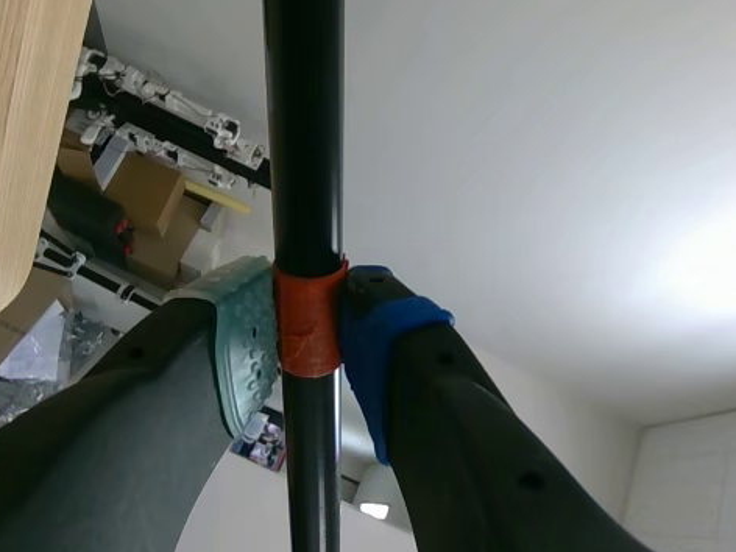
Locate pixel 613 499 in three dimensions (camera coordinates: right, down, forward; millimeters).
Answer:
(1016, 926, 2522)

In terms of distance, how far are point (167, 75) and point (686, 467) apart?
2261 mm

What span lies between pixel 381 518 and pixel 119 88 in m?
1.756

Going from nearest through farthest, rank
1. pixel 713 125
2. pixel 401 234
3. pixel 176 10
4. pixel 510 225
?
pixel 713 125 < pixel 176 10 < pixel 510 225 < pixel 401 234

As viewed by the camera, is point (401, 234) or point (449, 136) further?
point (401, 234)

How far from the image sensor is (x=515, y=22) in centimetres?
118.1

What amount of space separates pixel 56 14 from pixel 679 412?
8.359 feet

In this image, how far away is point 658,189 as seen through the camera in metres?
1.417

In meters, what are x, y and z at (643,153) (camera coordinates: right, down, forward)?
(0.610, -0.272, 1.342)

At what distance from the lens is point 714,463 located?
216.1 centimetres

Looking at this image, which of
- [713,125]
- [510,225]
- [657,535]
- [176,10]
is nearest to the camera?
[713,125]

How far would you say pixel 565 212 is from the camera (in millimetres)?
1611

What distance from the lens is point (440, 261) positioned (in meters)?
2.070

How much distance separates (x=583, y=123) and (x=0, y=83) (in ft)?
3.938

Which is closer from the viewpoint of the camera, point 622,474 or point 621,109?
point 621,109

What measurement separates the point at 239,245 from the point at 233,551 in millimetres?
1125

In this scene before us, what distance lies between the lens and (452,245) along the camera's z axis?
195.1 cm

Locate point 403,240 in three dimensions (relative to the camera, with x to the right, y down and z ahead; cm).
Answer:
(11.7, -11.8, 204.4)

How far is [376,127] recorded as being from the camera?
160.1 cm

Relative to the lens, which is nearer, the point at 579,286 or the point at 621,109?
the point at 621,109

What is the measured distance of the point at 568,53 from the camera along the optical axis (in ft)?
3.926

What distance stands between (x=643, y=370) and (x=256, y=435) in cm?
145.6

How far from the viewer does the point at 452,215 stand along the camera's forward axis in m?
1.813
